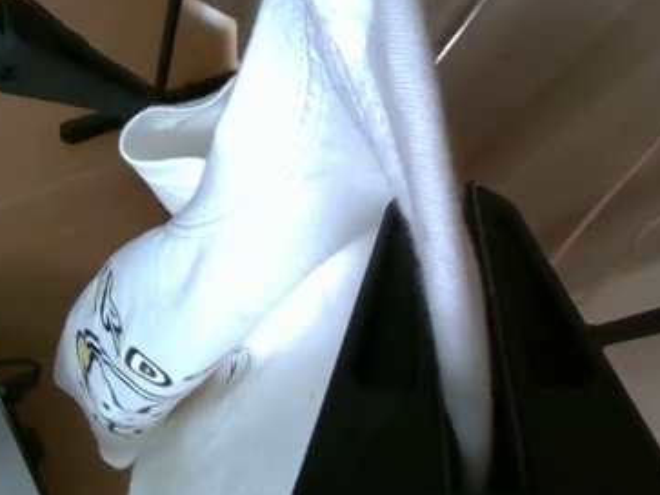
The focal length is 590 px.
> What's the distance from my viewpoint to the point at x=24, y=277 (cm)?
116.5
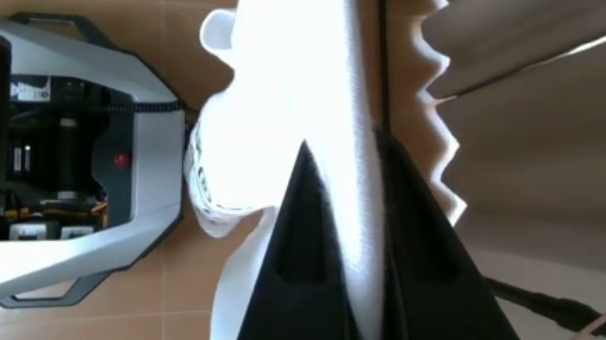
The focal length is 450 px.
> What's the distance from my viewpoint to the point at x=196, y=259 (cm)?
120.7
